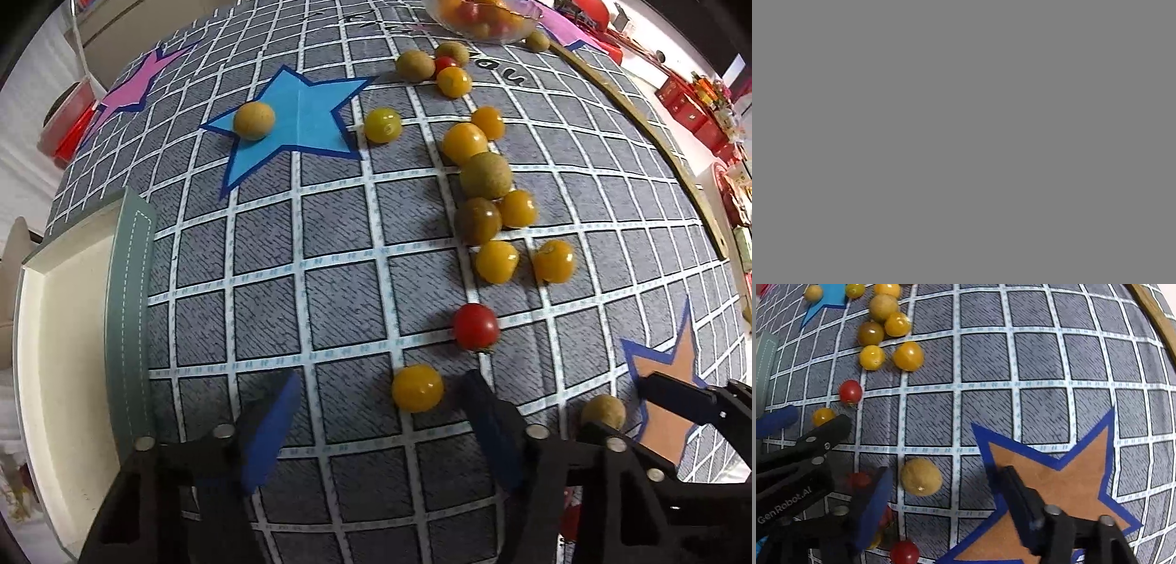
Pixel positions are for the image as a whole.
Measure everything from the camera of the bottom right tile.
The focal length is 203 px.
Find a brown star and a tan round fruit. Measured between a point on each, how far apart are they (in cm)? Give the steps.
Brown star: at (1059, 490), depth ≈ 11.2 cm
Tan round fruit: at (921, 476), depth ≈ 11.4 cm
Offset in the image plane ≈ 9.0 cm
Depth offset = 11.4 − 11.2 = 0.2 cm
Straight-line distance = √(offset in the image plane² + depth offset²) = √(9.0² + 0.2²) = 9.0 cm
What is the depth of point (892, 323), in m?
0.14
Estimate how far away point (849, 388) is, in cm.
13.9
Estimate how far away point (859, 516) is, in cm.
6.8
